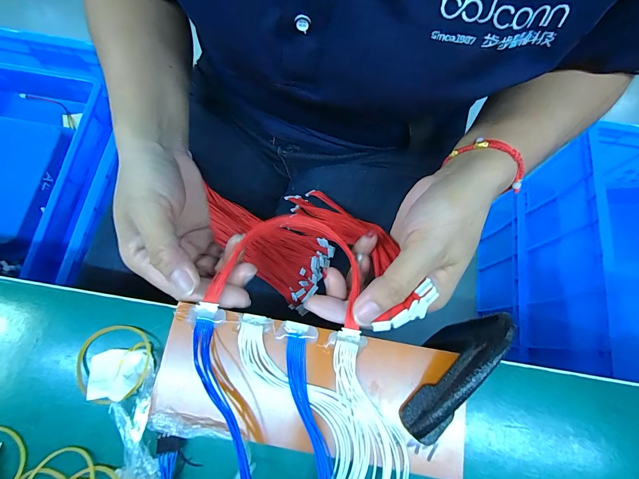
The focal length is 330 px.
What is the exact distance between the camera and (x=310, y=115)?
0.328 m

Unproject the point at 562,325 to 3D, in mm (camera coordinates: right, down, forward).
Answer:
(470, 166, 630)

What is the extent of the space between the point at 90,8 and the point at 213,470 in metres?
0.410

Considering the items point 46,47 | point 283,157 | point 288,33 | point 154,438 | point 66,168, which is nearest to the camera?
point 154,438

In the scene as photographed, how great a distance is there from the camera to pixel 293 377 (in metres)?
0.204

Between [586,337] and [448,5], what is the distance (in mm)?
621

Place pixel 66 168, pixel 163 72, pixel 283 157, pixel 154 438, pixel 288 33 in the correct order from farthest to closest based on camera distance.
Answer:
pixel 66 168 > pixel 283 157 > pixel 163 72 > pixel 288 33 > pixel 154 438

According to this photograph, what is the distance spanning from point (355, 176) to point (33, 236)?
1.842 ft

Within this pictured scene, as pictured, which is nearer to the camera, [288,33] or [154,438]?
[154,438]

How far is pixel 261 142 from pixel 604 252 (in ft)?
1.941

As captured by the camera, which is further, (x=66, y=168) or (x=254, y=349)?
(x=66, y=168)

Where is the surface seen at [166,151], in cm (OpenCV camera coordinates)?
(-12.1, -6.9, 25.7)

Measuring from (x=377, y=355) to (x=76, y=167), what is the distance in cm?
67.1

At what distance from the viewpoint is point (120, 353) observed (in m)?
0.211

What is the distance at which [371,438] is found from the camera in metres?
0.198

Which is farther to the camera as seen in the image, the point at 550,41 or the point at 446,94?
the point at 446,94

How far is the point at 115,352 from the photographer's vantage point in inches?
8.31

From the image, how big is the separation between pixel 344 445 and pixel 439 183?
0.181 meters

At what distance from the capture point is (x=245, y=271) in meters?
0.230

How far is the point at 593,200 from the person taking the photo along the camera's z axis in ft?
1.938

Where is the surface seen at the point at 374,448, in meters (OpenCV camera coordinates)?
(0.033, 0.126, 0.196)

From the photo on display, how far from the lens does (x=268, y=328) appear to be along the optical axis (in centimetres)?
21.3

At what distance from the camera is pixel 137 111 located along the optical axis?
26.3cm
